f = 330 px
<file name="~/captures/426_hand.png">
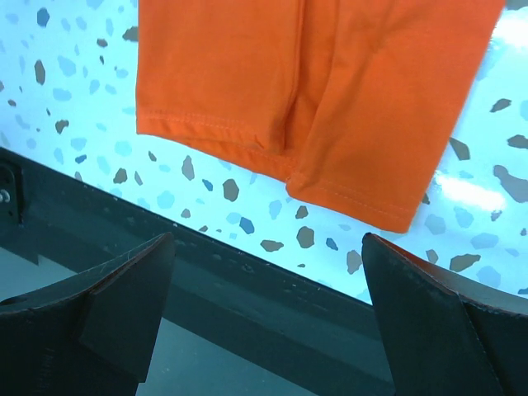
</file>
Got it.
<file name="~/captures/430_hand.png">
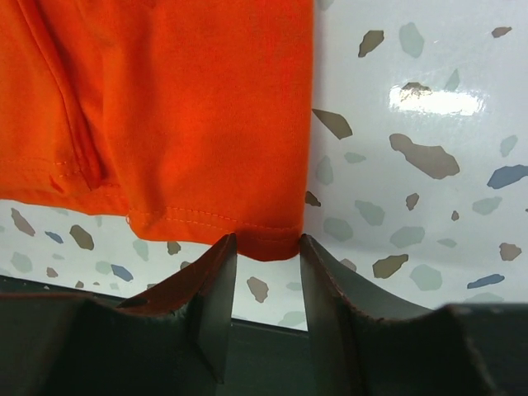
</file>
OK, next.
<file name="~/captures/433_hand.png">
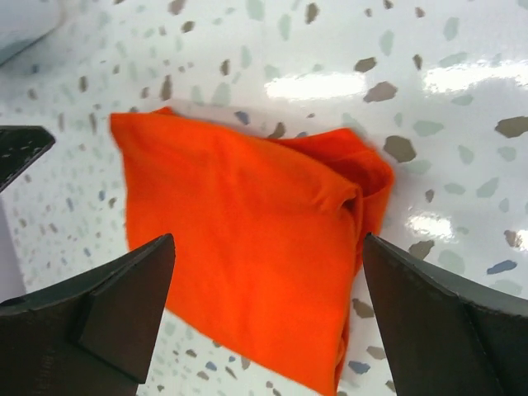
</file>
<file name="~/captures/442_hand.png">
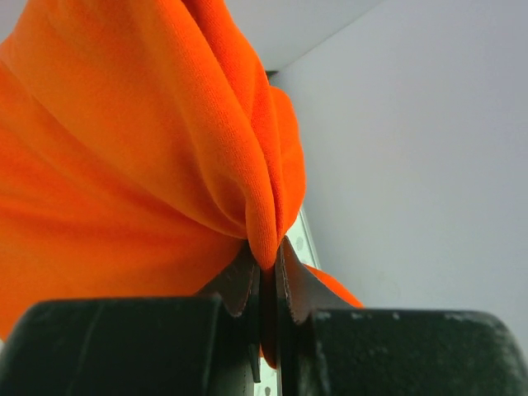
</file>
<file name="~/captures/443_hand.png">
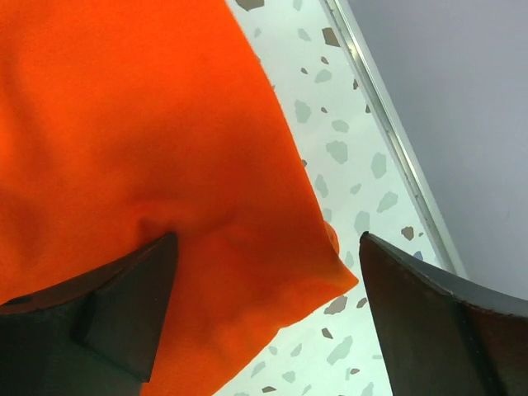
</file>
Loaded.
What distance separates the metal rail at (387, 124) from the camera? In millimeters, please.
About 256 millimeters.

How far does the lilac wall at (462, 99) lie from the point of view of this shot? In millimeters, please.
About 230 millimeters.

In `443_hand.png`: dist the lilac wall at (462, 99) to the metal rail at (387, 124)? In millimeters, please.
About 53 millimeters.

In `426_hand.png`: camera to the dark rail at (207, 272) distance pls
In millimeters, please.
About 296 millimeters.

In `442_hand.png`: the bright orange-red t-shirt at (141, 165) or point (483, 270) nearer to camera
The bright orange-red t-shirt at (141, 165).

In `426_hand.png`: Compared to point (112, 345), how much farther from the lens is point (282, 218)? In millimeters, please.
About 164 millimeters.

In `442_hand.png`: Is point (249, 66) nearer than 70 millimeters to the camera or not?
No.

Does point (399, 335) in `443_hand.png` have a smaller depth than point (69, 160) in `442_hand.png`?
Yes.

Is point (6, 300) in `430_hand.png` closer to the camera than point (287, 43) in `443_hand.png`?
Yes.

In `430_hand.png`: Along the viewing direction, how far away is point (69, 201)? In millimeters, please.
About 169 millimeters.

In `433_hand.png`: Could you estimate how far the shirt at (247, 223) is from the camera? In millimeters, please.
About 253 millimeters.

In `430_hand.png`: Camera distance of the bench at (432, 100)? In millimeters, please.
About 118 millimeters.

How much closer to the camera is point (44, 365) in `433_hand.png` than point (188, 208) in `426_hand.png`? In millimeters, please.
217 millimeters.

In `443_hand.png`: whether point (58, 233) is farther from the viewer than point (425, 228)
No.

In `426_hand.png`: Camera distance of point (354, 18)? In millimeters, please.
About 180 millimeters.

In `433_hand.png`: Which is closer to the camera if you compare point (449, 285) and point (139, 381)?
Point (449, 285).

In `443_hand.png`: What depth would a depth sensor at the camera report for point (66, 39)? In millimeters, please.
About 129 millimeters.

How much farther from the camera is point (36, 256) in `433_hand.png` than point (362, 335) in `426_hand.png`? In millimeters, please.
315 millimeters.

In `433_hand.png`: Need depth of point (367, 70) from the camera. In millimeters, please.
About 208 millimeters.

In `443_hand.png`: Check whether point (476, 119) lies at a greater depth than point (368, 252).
Yes.

